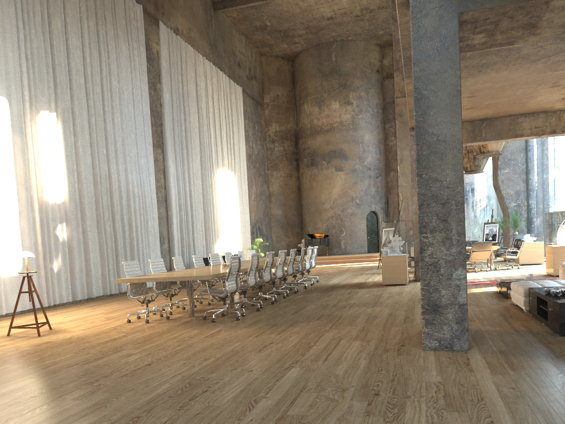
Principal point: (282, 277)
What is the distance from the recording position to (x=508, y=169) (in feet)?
57.1

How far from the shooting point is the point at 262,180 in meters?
26.4

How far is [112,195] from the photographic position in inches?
518

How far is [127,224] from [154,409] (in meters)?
11.1

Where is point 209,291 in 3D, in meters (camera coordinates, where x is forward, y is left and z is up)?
(7.79, 1.17, -0.23)

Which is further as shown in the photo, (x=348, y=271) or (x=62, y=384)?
(x=348, y=271)

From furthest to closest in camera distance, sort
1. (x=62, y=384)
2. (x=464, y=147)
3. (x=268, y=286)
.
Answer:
1. (x=464, y=147)
2. (x=268, y=286)
3. (x=62, y=384)

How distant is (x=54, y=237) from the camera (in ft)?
36.2

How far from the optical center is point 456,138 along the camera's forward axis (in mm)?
4723

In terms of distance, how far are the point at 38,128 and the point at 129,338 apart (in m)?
6.67

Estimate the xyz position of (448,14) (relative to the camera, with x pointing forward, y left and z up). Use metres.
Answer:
(4.65, -1.59, 2.52)

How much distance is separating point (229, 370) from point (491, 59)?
254 inches

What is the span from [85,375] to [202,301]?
232 inches

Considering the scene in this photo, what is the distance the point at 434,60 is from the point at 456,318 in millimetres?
2537

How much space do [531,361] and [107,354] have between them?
14.6 feet

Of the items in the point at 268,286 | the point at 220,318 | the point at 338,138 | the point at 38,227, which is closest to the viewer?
the point at 220,318

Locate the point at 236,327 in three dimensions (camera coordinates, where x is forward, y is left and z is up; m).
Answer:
(7.05, 0.66, -0.72)

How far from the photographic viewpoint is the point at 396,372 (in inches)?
166

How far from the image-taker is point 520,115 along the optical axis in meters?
11.4

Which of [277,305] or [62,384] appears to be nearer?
[62,384]

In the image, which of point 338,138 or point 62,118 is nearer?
point 62,118

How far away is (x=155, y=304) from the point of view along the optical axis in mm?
10598

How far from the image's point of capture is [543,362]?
13.9 feet
